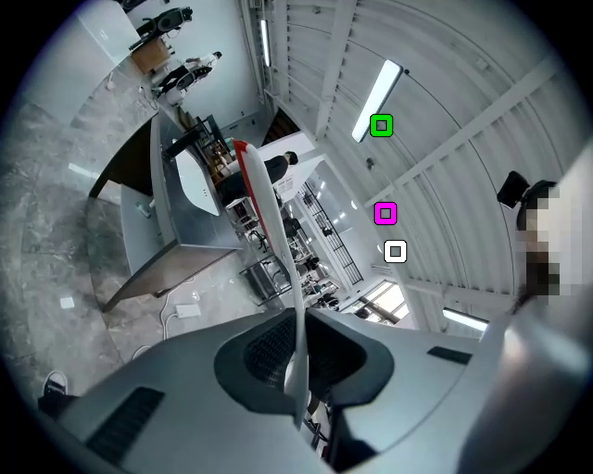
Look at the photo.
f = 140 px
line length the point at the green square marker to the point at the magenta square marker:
1.55 m
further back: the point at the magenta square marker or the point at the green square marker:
the point at the magenta square marker
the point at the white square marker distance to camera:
2.53 m
